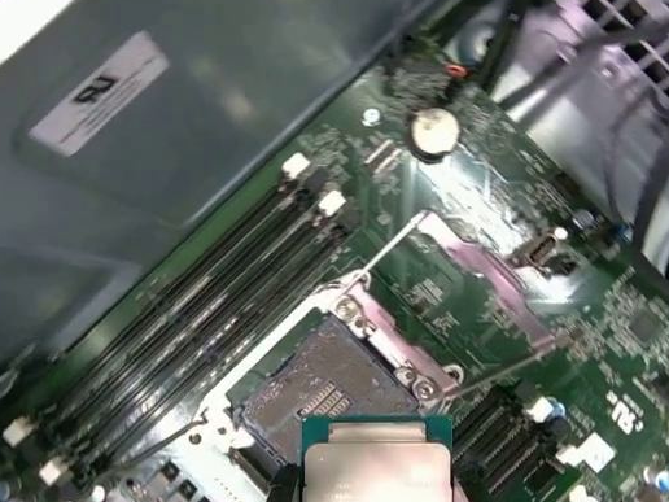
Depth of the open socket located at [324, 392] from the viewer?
21cm.
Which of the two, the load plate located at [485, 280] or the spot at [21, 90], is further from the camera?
The load plate located at [485, 280].
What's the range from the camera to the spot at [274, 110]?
19cm.
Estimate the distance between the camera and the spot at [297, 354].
21cm.
